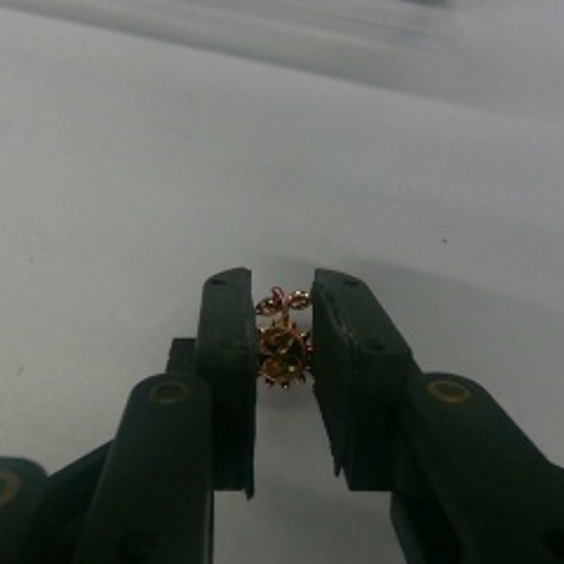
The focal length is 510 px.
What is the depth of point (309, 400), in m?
0.11
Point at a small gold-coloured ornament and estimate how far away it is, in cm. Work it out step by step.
Position in the image: (283, 346)
Endpoints: (282, 289), (286, 386)
Size in the image = √((286 - 282)² + (386 - 289)²) = 97 px
Actual size ≈ 1.8 cm
Depth = focal length · actual size / size in the image = 510 · 1.8 / 97 = 9.5 cm
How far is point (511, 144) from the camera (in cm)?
12.0
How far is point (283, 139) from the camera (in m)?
0.13
